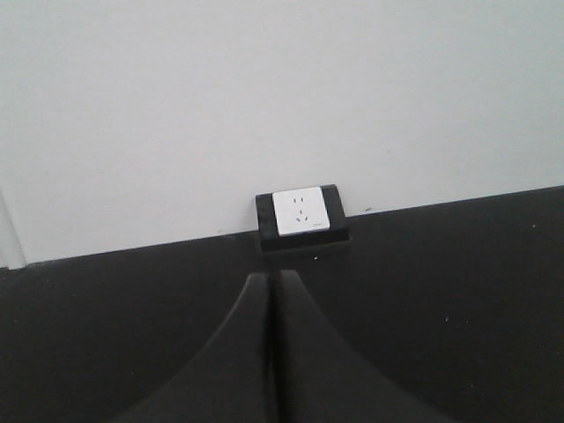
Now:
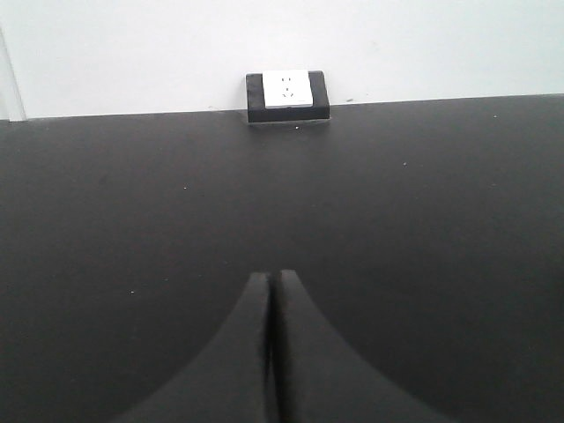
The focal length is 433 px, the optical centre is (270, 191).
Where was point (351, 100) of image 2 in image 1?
[369, 210]
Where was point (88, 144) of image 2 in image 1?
[90, 302]
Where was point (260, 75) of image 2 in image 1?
[270, 195]
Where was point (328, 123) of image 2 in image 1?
[348, 248]
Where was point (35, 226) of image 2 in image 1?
out of view
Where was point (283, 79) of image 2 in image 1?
[295, 200]
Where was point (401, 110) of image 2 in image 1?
[426, 221]
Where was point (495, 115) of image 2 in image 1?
[533, 224]
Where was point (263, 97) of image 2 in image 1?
[275, 222]
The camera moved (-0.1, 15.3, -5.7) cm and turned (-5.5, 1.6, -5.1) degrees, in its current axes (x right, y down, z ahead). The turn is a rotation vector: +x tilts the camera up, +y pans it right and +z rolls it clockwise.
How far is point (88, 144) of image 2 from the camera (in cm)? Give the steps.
In image 1: (90, 302)
Lens distortion: small
Without the rotation = (90, 302) rotated by (5.5, -1.6, 5.1) degrees = (72, 243)
Shift in y = 243 - 144 = 99 px
Pixels from centre = 243 - 191 = 52 px
Depth = (focal length · move down - pixels from centre · move ahead) / shift = (433 · 15.3 - 52 · (-5.7)) / 99 = (6624.9 - (-296.4)) / 99 = 6921.3 / 99 = 69.9 cm
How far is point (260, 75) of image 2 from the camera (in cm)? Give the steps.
In image 1: (270, 195)
Lens distortion: small
Without the rotation = (270, 195) rotated by (5.5, -1.6, 5.1) degrees = (259, 153)
Shift in y = 153 - 75 = 78 px
Pixels from centre = 153 - 191 = -38 px
Depth = (focal length · move down - pixels from centre · move ahead) / shift = (433 · 15.3 - (-38) · (-5.7)) / 78 = (6624.9 - 216.6) / 78 = 6408.3 / 78 = 82.2 cm
